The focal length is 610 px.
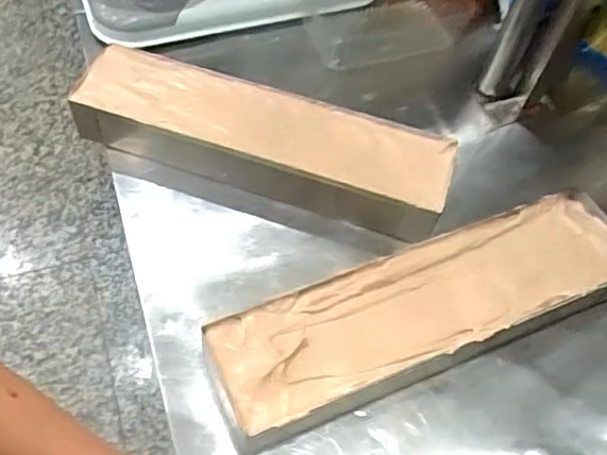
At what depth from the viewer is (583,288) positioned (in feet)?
1.88

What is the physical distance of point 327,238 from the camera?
2.157 ft

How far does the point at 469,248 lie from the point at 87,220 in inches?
48.73

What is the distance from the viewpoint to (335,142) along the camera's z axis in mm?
654

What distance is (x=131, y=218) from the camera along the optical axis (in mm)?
632

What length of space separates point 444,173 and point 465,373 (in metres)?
0.20

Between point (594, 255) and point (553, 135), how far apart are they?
317mm

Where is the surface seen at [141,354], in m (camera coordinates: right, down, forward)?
(-0.371, 0.292, 1.378)

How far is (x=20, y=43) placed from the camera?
6.639ft

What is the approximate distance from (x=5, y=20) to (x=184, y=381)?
1.96 meters

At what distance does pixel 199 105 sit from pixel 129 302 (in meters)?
0.94

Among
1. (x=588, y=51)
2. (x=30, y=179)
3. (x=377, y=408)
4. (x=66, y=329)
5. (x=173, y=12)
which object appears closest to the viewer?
(x=377, y=408)

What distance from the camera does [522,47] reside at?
2.477 feet

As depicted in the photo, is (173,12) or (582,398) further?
(173,12)

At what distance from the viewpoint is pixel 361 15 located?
0.88 metres

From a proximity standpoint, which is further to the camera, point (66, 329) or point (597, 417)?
point (66, 329)

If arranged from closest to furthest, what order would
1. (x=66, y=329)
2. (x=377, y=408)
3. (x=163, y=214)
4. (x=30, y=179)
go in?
(x=377, y=408) < (x=163, y=214) < (x=66, y=329) < (x=30, y=179)

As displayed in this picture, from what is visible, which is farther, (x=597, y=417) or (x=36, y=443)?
(x=597, y=417)

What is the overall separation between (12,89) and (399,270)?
168.7cm

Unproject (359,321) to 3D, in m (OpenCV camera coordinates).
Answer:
(0.048, 0.081, 0.533)

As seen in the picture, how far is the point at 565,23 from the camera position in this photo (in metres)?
0.73

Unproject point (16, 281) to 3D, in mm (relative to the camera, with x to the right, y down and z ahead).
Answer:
(-716, 134, 1469)

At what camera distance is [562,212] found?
0.64 meters
